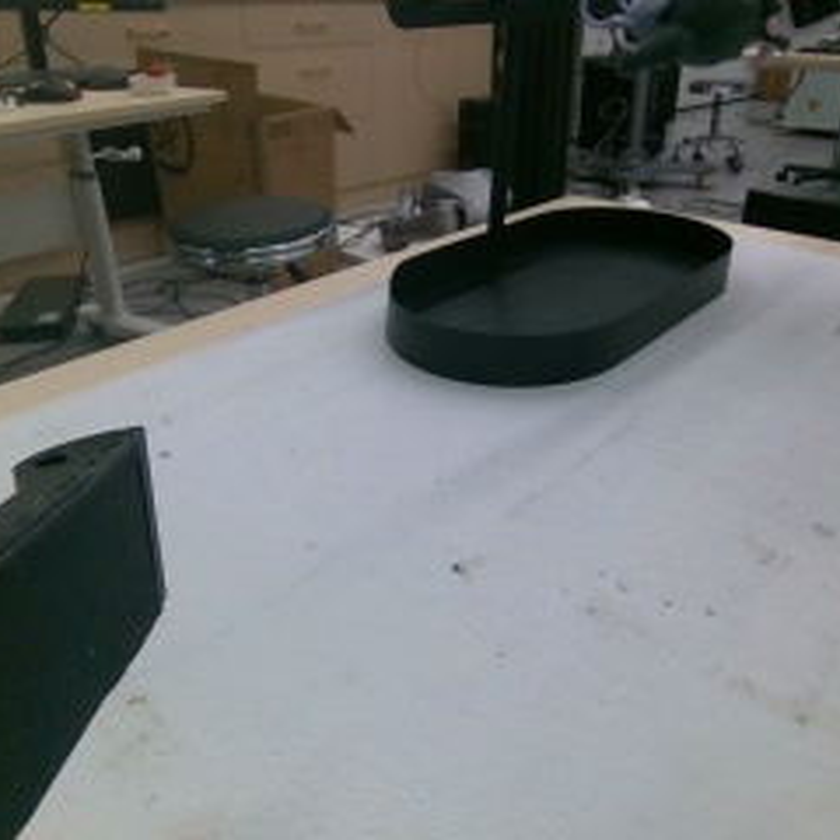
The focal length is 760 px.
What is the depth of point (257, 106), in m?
2.132
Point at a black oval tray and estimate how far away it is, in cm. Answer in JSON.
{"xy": [533, 302], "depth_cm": 51.2}
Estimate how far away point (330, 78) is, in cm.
283.0
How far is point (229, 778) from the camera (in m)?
0.205
